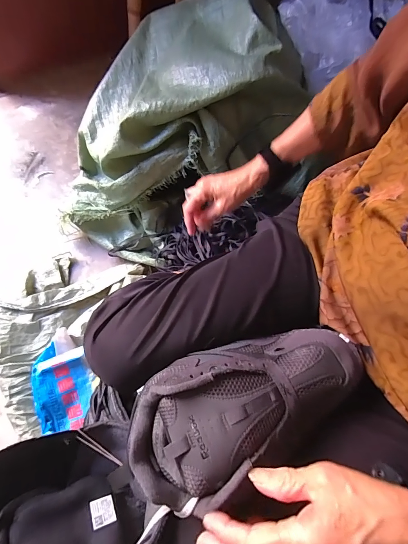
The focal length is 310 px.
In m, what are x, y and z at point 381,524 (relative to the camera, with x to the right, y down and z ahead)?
(0.119, 0.169, 0.226)

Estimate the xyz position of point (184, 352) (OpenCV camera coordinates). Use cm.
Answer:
(-2.2, 8.5, 33.7)

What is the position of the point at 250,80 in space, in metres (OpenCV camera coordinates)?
(0.088, -0.375, 0.591)

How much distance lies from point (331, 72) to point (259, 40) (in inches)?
6.74

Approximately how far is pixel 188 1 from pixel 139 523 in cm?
98.6

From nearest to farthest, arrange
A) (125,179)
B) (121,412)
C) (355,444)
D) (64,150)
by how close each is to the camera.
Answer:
(355,444) < (121,412) < (125,179) < (64,150)

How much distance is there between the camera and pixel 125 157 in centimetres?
68.4

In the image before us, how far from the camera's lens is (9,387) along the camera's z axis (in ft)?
2.145

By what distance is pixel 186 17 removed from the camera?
2.299ft

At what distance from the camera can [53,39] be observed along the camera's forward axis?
3.342ft

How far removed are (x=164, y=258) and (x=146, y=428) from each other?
0.481 m

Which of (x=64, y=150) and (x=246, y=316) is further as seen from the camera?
(x=64, y=150)

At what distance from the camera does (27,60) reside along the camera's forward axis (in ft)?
3.263

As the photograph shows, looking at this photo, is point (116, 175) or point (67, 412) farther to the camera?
point (116, 175)

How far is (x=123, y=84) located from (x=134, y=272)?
45.8 centimetres

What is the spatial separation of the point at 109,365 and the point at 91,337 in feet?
0.123

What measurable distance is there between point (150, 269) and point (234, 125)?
395mm

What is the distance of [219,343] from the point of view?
1.143 feet

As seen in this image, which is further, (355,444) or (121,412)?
(121,412)

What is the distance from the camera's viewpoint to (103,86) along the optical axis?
2.343 feet

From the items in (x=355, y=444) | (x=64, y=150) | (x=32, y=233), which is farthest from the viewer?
(x=64, y=150)

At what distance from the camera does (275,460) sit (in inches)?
12.44

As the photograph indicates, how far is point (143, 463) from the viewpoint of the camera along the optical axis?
296 millimetres
